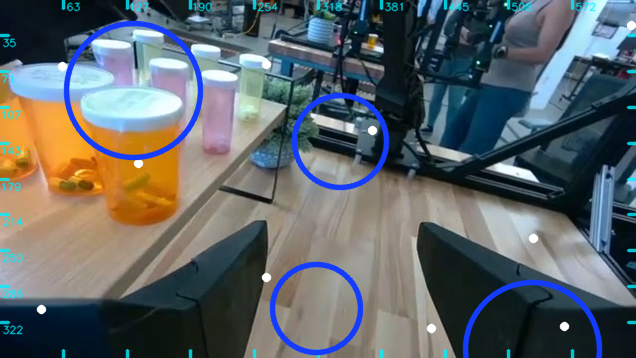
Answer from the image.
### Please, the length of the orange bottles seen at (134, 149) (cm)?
7cm.

